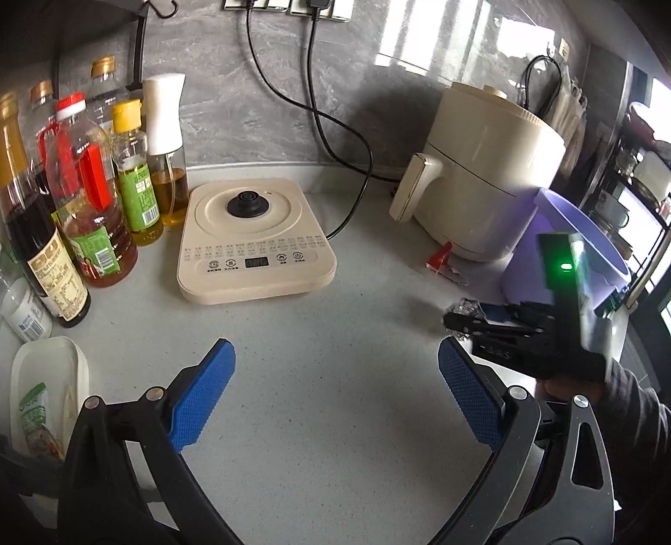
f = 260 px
**Is the point at (376,50) or is the point at (390,112) the farther one from the camera?**
The point at (390,112).

**depth from camera for the point at (144,145)**
21.2 cm.

**the depth at the point at (281,125)?**
34.5 cm.

